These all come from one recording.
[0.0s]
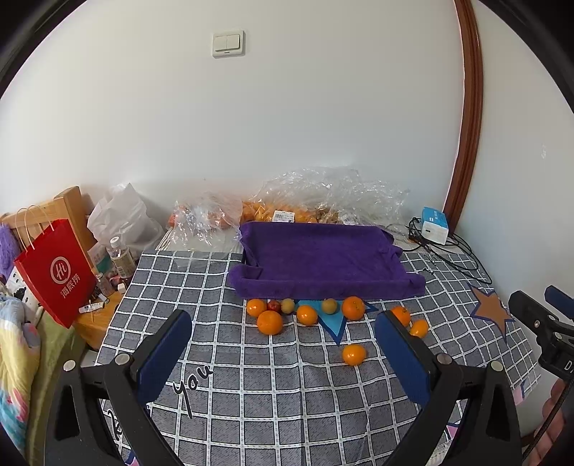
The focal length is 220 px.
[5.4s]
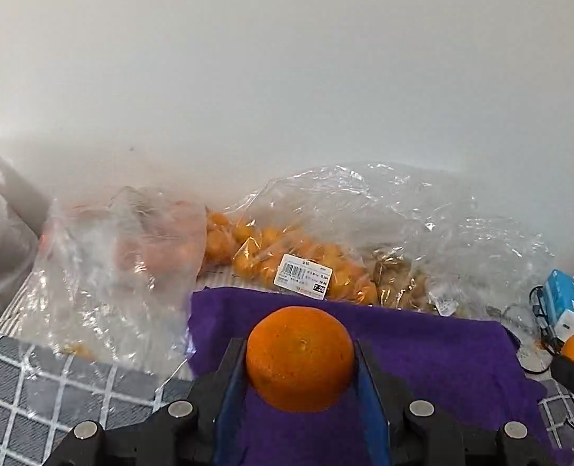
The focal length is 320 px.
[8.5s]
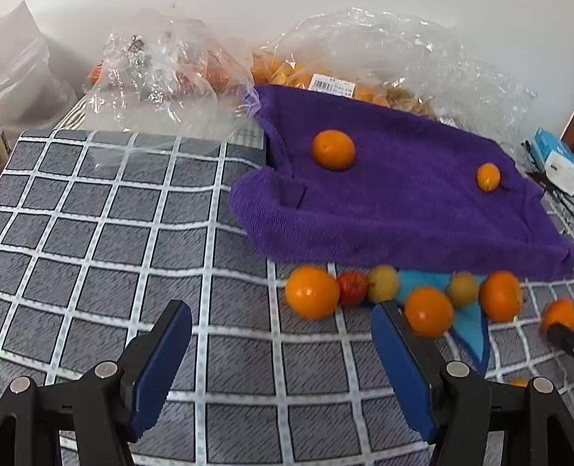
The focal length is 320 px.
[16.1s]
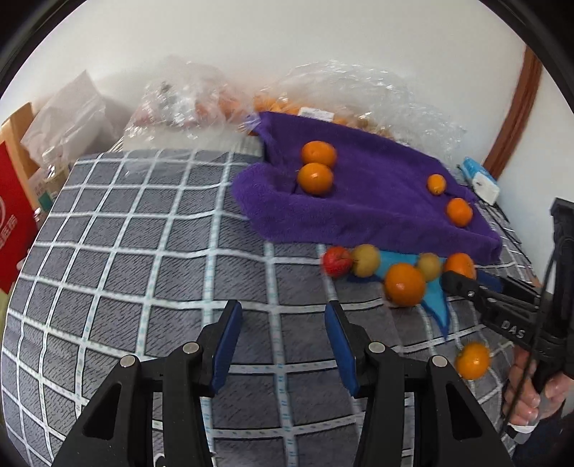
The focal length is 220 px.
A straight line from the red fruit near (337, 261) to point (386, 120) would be 37 cm long.
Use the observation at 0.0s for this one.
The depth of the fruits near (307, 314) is 33 cm.
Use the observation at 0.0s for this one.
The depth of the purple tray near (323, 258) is 48 cm.
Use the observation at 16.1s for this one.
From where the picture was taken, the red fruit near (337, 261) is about 15 cm away.
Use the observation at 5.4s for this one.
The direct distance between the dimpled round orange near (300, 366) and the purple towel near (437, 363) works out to 27 cm.
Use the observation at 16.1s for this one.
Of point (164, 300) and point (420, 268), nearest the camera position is point (164, 300).
